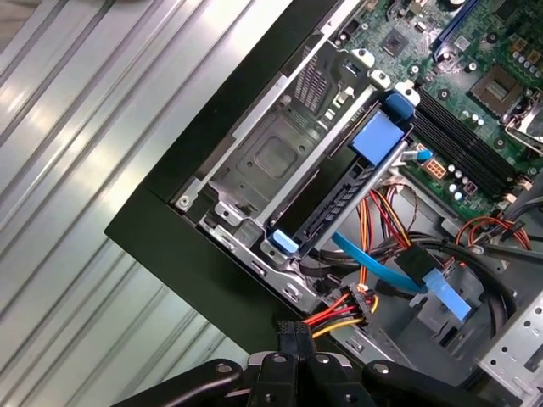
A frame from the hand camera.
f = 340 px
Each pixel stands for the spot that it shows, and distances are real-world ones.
what is distance between point (411, 174) and point (518, 332)
A rough figure will do. 18 centimeters
i need the depth for point (345, 82)
A rough figure will do. 23 centimeters
Report the depth value at point (411, 174). A rough figure will do. 34 centimeters
What's the range from the camera to point (177, 301)? A rough figure will do. 36 centimeters
How far is it from point (177, 301) over to point (283, 192)? A rough figure will do. 22 centimeters
I need to know: is point (518, 332) over 10 centimeters from the camera? yes
Please report the distance between the lens and point (283, 192). A rough figure will do. 20 centimeters
